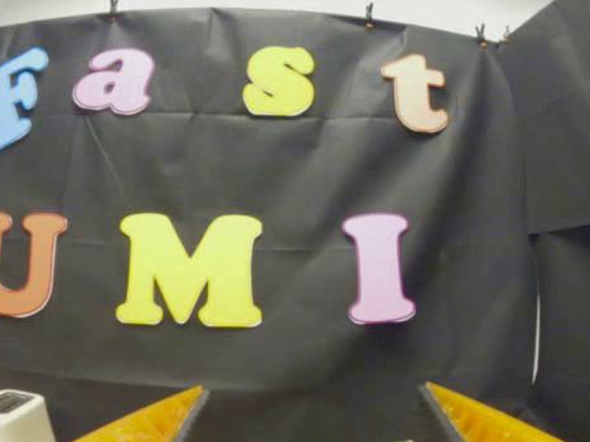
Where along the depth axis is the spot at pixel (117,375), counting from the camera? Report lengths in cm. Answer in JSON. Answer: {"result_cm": 86.1}
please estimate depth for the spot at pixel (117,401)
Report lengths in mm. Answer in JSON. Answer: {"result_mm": 843}
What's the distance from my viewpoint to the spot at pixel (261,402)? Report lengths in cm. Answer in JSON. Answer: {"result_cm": 88.8}
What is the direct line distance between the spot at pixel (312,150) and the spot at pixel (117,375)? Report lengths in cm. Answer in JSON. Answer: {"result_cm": 82.5}
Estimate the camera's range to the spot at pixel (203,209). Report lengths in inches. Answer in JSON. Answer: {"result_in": 39.5}
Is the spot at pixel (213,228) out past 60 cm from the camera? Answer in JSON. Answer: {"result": true}
